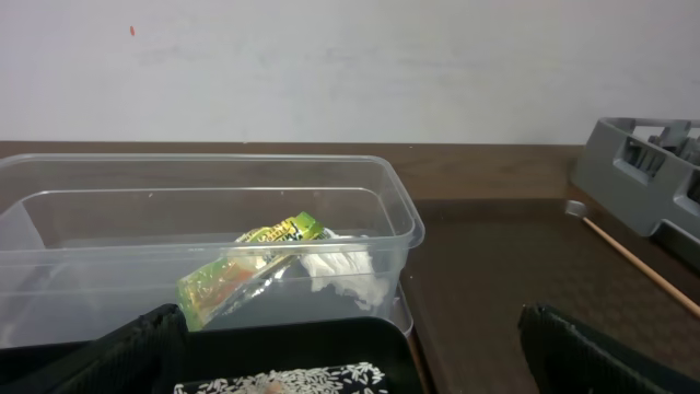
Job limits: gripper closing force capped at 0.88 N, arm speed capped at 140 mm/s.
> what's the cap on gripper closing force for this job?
The gripper closing force is capped at 0.88 N.
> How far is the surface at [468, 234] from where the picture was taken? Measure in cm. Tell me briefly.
From where the picture was taken, the surface at [468, 234] is about 40.9 centimeters away.
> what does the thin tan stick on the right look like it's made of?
It looks like it's made of wood.
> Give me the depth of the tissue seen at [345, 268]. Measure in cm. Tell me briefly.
The range from the camera to the tissue seen at [345, 268] is 24.8 centimeters.
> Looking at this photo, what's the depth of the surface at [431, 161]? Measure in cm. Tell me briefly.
The z-distance from the camera to the surface at [431, 161] is 58.2 centimeters.
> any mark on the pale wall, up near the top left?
Yes, there's a small red mark on it.
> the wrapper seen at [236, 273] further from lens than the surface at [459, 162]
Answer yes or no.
no
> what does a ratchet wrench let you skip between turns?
Taking it off the fastener
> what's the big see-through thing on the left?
It's a clear, open-topped storage container.
